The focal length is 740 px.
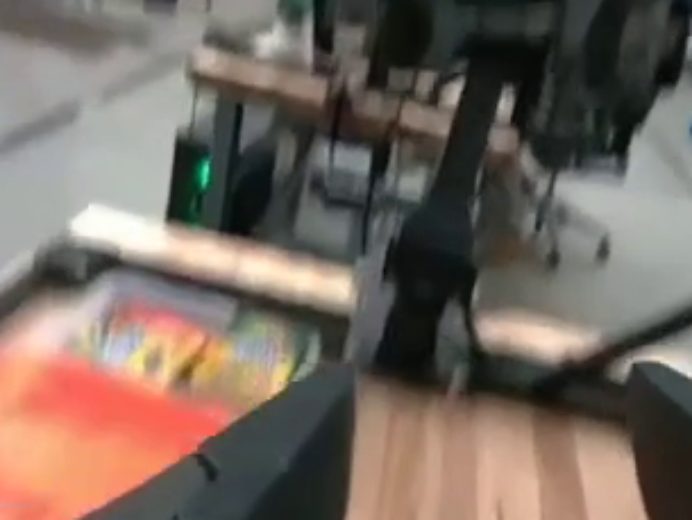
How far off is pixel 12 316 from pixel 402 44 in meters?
0.502

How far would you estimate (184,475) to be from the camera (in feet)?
0.231

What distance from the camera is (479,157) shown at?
663mm

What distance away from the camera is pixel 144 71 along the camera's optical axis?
477.1 cm

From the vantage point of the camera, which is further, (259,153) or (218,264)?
(259,153)

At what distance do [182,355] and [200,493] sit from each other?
616 mm

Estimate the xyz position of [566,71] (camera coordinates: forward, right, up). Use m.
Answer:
(0.355, 0.109, 0.094)

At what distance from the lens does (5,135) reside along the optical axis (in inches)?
136.88

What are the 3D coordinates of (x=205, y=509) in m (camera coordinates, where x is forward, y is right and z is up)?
(0.064, -0.012, -0.021)

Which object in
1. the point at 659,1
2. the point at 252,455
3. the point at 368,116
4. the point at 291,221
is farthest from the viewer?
the point at 291,221

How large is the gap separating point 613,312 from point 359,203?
116.2 centimetres

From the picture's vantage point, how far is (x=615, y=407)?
745 millimetres

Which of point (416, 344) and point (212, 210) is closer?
point (416, 344)

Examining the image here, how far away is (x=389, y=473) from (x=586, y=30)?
40.9 centimetres

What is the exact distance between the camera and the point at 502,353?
2.523 feet

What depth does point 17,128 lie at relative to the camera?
11.677ft

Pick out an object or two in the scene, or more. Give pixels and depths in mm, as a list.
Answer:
- crayon boxes (173, 344): 678 mm
- orange case (48, 434): 590 mm

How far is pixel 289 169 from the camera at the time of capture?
274.7 centimetres
